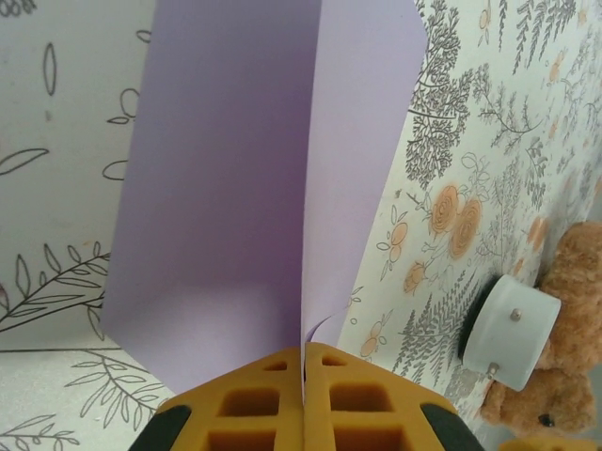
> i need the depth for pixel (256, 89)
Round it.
Maybe 9 cm.
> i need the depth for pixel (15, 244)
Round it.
Maybe 7 cm.
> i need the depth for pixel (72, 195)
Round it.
Maybe 7 cm.
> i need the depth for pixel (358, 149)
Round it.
Maybe 13 cm.
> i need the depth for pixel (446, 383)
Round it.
Maybe 31 cm.
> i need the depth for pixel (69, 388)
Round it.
Maybe 9 cm.
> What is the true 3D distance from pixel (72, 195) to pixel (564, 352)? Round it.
Around 52 cm, point to point.
